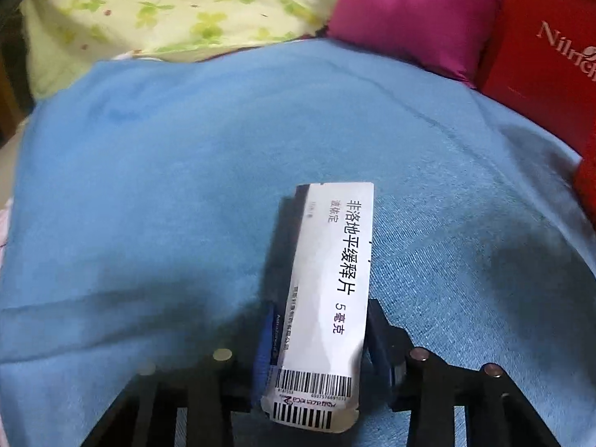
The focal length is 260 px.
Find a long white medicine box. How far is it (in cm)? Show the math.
Position in the image: (330, 289)
Endpoints: (286, 302), (367, 309)
Size in the image = sqrt((367 - 286)**2 + (309 - 302)**2) = 81 px
Actual size ~ 3.5 cm
Distance = focal length * actual size / size in the image = 260 * 3.5 / 81 = 11.2 cm
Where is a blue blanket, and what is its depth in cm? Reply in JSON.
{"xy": [172, 164], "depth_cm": 18.6}
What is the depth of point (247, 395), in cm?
6.7
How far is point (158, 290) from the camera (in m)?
0.126
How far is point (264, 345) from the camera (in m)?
0.091
